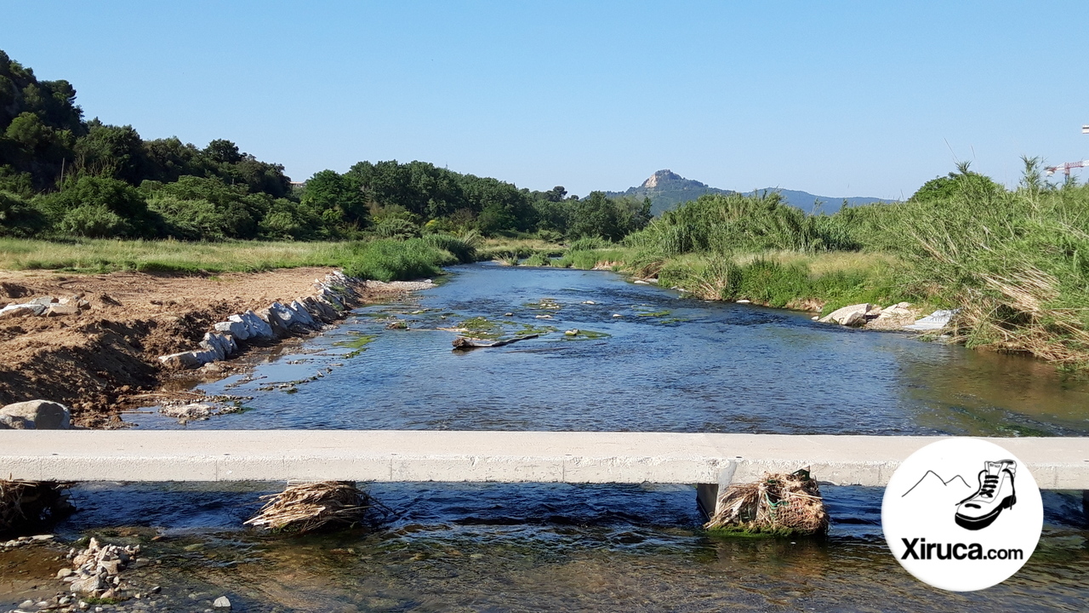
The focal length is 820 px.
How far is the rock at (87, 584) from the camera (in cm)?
453.9
